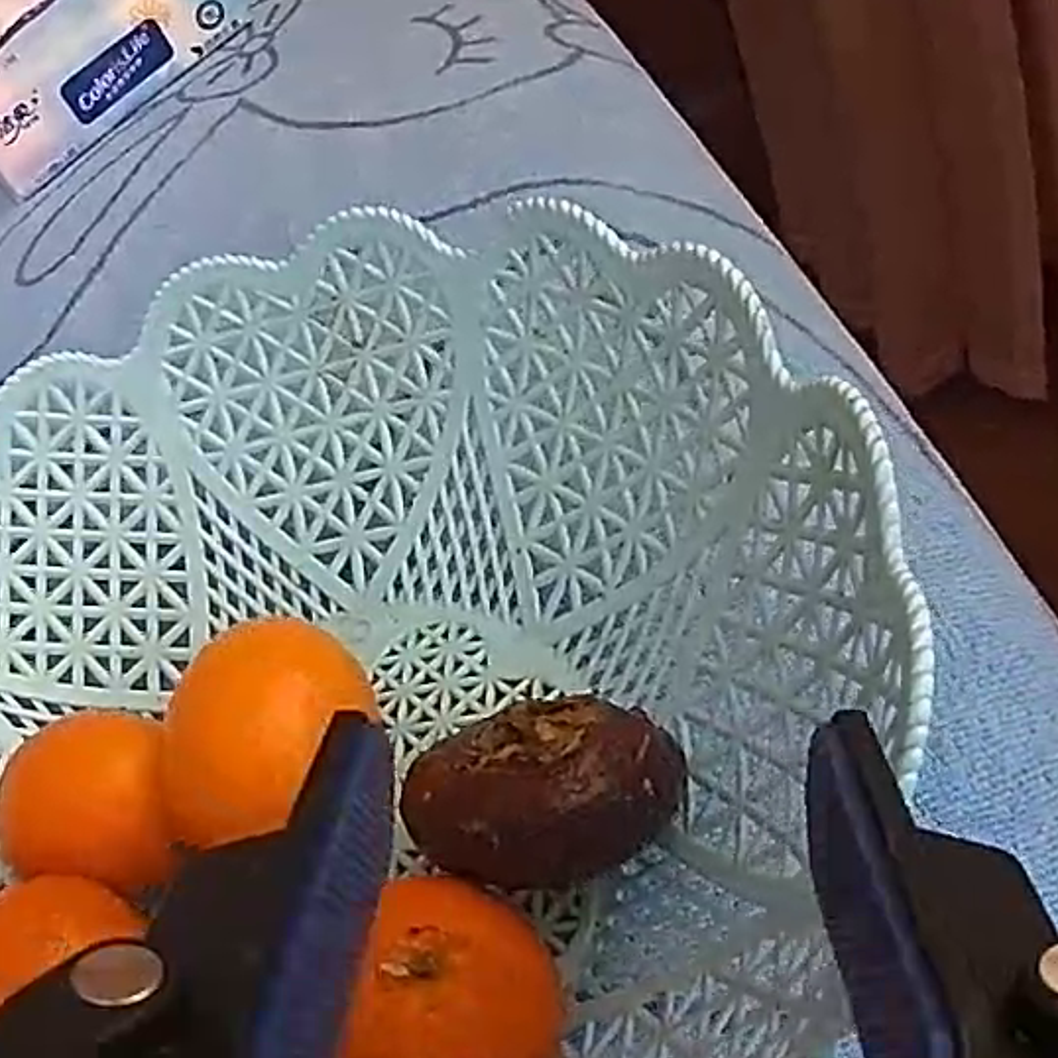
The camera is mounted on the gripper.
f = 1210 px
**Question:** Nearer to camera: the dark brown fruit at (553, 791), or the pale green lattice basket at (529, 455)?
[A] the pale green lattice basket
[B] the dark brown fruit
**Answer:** [B] the dark brown fruit

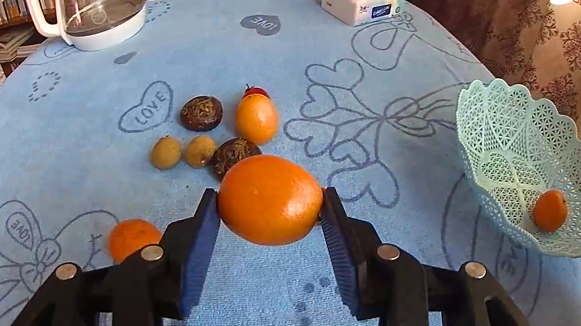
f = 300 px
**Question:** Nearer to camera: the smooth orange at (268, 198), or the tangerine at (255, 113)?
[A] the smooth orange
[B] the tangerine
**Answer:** [A] the smooth orange

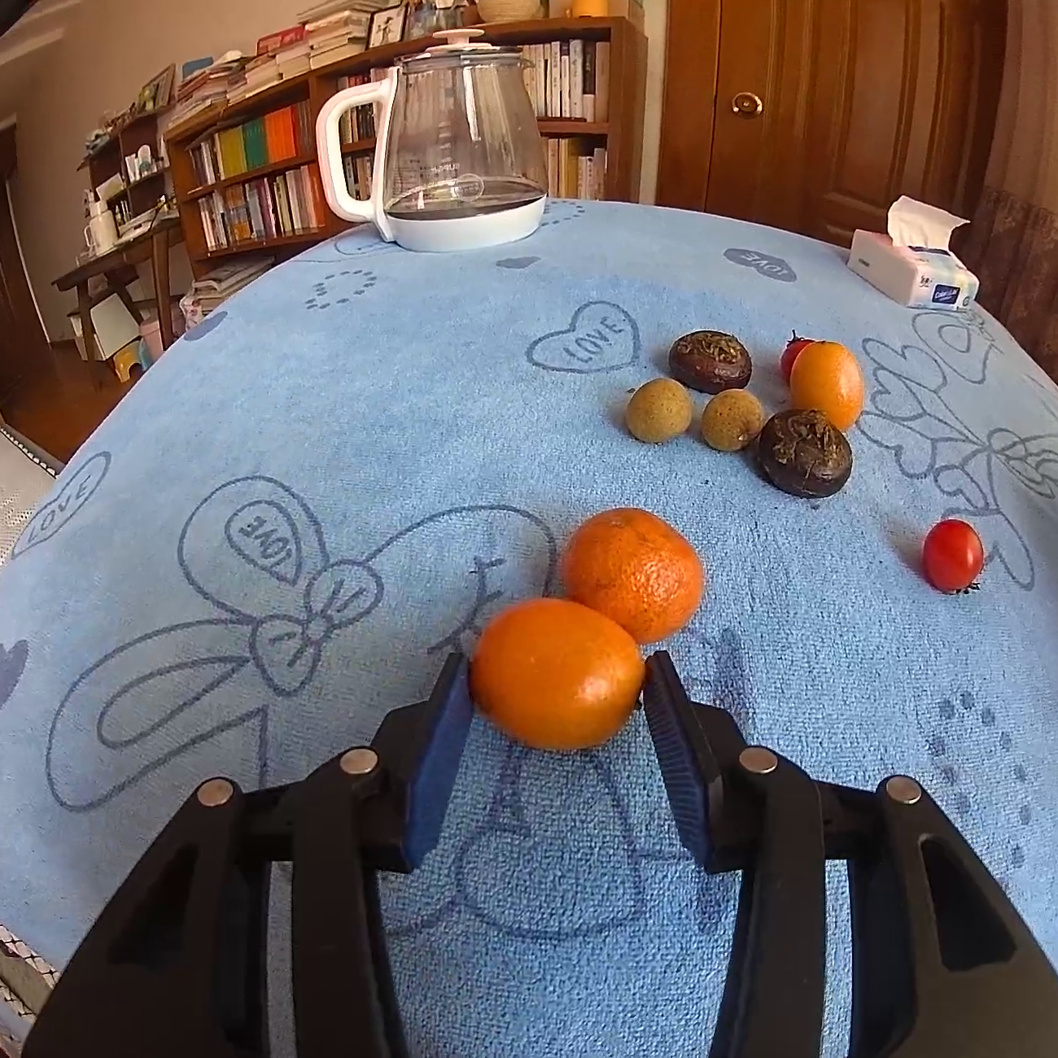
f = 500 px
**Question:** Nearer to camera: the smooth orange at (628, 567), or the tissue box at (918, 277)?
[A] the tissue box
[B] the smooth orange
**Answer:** [B] the smooth orange

